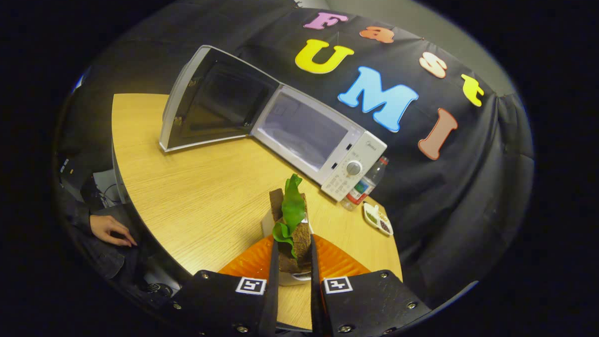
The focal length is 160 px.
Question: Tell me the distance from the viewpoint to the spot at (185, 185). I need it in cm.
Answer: The depth is 23.4 centimeters.

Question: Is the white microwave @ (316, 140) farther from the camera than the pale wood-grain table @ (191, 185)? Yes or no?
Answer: yes

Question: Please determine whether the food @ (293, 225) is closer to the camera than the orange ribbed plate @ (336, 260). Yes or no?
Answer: no

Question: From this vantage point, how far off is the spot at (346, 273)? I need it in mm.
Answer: It's roughly 77 millimeters from the lens.

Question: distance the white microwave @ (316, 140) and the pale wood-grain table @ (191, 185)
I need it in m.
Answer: Best guess: 0.377 meters.

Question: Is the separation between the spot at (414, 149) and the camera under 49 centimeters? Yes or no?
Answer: no

